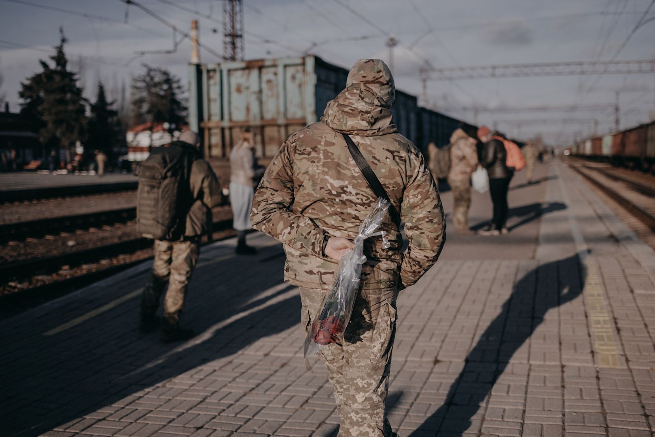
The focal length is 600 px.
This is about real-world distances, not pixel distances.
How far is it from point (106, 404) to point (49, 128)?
51.8 m

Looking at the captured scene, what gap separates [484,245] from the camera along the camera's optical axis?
30.1 ft

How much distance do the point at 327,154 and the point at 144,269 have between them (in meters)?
5.84

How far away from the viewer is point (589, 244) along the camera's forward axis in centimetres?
885

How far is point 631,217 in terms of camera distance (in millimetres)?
13766

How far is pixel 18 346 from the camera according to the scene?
5020mm

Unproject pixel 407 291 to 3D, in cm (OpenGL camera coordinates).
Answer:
(88, -80, -658)

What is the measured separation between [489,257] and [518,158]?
235cm

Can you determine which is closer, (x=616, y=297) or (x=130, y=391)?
(x=130, y=391)

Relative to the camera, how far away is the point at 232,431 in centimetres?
348

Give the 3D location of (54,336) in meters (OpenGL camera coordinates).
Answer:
(-2.42, -1.05, -5.29)

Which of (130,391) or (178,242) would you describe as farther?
(178,242)

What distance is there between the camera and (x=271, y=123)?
12773 millimetres

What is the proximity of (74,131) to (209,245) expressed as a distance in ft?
151

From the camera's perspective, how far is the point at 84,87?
57562 mm

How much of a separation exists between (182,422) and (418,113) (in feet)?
65.7

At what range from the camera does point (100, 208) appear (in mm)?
16703

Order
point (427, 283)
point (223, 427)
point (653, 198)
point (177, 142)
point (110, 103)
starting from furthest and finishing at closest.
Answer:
1. point (110, 103)
2. point (653, 198)
3. point (427, 283)
4. point (177, 142)
5. point (223, 427)

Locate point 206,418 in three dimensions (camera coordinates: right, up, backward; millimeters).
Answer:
(-740, -1226, -3668)

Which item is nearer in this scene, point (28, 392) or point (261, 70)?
point (28, 392)

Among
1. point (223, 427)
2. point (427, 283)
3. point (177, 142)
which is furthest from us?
point (427, 283)

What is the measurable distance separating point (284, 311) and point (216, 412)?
2.24 meters

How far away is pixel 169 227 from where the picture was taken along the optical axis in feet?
15.9
